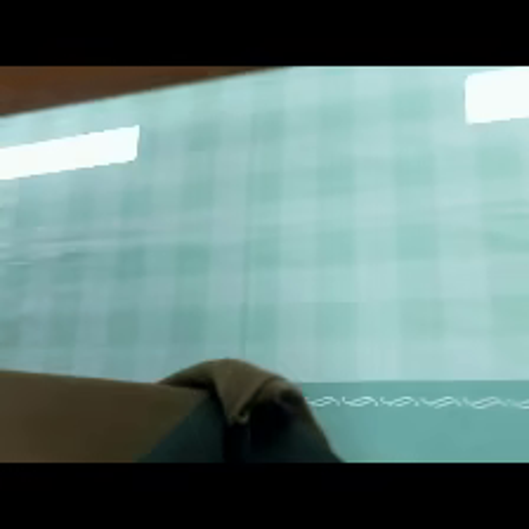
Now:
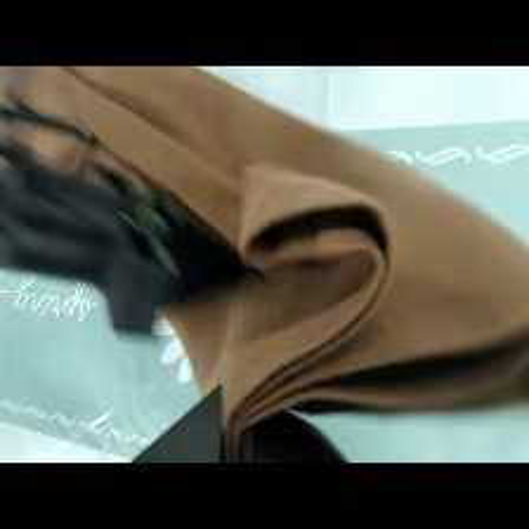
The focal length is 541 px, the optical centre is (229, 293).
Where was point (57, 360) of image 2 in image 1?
out of view
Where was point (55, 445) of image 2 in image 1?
out of view
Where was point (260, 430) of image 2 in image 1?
on the gripper
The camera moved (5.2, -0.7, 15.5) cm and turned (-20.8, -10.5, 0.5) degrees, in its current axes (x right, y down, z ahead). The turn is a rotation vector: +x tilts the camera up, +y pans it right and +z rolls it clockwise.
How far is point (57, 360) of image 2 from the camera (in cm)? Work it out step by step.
Same point in image 1: out of view, so can't triangulate
Depth by eye ≈ 51.7 cm
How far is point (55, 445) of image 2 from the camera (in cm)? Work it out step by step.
Same point in image 1: out of view, so can't triangulate
Depth by eye ≈ 52.6 cm
